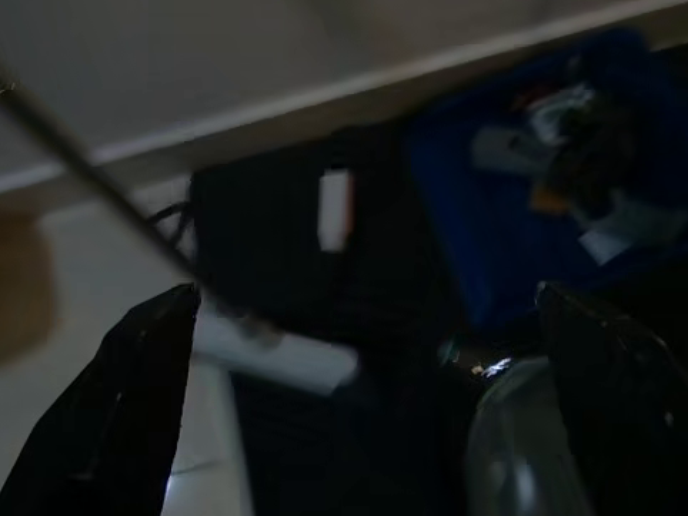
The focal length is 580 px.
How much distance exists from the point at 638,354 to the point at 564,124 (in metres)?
0.62

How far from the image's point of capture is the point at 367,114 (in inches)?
27.29

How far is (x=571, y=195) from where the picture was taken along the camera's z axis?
0.65 metres

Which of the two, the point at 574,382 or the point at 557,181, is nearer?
the point at 574,382

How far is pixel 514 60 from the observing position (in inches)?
25.89

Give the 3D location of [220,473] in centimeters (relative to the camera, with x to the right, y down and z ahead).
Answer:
(-14.3, 25.1, 67.9)

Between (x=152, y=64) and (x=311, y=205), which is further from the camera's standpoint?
(x=311, y=205)

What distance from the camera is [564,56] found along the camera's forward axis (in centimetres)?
64.0

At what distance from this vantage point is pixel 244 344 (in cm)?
59.0

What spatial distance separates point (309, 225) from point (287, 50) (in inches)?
8.52

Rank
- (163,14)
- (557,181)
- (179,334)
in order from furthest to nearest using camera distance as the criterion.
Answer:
(557,181), (163,14), (179,334)

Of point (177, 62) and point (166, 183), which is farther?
point (166, 183)

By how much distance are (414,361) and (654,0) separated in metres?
0.47

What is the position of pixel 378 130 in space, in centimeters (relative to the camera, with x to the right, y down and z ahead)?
(4.4, -15.9, 71.9)

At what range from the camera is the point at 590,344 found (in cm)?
9.1

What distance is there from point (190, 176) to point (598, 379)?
69.3 centimetres

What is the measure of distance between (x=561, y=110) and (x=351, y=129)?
0.804ft

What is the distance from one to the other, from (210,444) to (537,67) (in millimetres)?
573

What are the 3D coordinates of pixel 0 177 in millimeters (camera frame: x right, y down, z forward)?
(-397, -94, 665)

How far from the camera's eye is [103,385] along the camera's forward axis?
77mm

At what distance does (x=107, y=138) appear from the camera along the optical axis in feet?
2.09

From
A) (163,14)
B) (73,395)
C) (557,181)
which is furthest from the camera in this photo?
(557,181)

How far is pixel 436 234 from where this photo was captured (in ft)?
2.27
